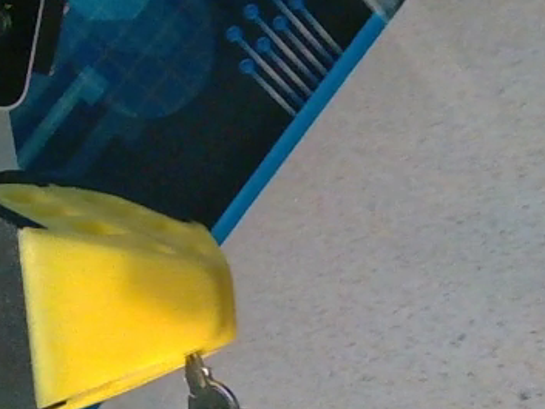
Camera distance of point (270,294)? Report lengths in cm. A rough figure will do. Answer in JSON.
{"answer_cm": 59}

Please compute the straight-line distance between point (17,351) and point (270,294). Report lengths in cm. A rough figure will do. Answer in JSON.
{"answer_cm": 49}

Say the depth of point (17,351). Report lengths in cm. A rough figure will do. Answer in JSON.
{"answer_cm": 11}

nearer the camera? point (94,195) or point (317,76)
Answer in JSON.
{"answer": "point (94,195)"}

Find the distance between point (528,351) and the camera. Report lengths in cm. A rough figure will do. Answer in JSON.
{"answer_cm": 35}

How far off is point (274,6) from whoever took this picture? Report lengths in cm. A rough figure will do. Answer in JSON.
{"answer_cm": 83}

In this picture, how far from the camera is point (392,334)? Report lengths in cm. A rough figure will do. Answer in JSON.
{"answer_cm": 44}

